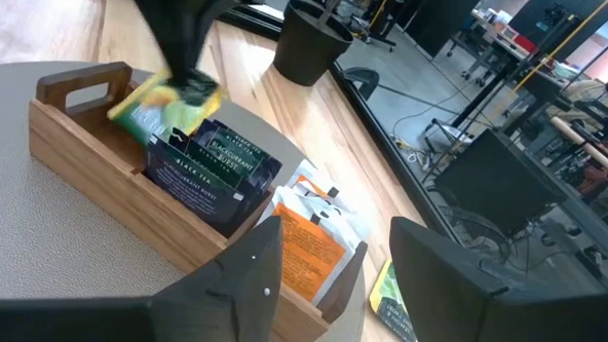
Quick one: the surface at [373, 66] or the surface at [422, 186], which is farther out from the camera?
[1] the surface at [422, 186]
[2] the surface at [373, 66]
2
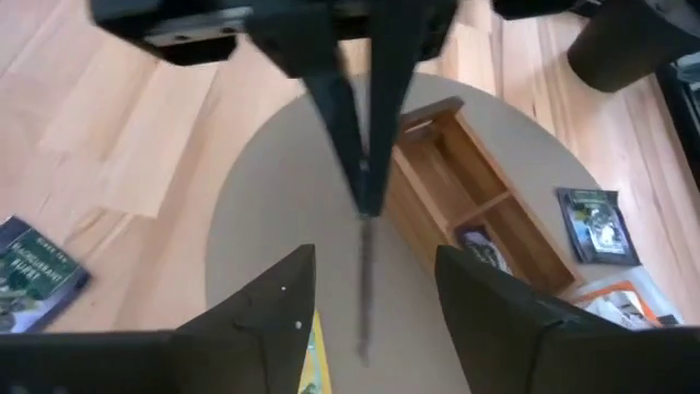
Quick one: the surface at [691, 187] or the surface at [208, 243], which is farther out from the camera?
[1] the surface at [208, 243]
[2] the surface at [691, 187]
2
